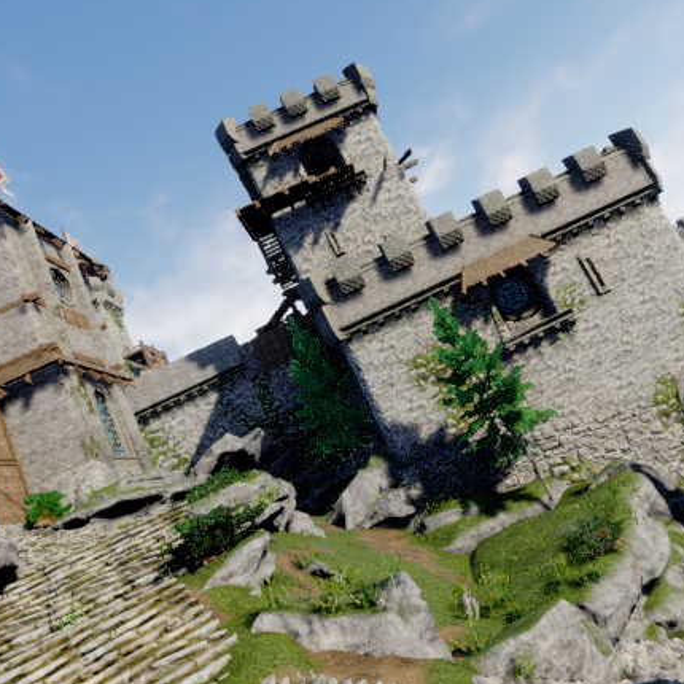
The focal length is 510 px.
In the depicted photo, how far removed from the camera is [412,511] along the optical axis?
23978 millimetres

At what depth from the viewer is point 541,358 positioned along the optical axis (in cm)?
2649

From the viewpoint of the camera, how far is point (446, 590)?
1617 cm

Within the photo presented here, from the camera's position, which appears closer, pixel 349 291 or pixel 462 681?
pixel 462 681

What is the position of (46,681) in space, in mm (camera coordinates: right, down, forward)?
(-5035, 5863, 9091)

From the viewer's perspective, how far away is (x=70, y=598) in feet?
43.5

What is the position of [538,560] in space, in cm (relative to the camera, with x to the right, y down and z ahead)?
(659, 729, 1619)

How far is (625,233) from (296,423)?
87.3 ft

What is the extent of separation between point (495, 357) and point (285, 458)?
20.9 meters

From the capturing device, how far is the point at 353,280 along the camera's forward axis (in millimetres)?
27761

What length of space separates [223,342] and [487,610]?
3197cm

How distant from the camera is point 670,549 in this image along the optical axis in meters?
15.4

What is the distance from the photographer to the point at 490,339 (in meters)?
27.0

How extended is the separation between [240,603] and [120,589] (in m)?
3.92

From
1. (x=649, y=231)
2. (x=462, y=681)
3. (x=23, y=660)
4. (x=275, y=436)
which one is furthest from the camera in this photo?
(x=275, y=436)

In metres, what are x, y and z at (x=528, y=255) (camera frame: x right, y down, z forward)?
(10.12, -4.65, 26.68)

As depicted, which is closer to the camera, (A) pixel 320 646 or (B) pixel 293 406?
(A) pixel 320 646

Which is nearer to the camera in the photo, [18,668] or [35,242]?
[18,668]

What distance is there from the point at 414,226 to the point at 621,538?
2456cm

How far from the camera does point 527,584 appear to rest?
49.1 feet

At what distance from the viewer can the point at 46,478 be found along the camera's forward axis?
973 inches

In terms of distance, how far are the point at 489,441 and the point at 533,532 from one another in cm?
518

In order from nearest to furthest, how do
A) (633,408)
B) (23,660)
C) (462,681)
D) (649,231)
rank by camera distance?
1. (462,681)
2. (23,660)
3. (633,408)
4. (649,231)
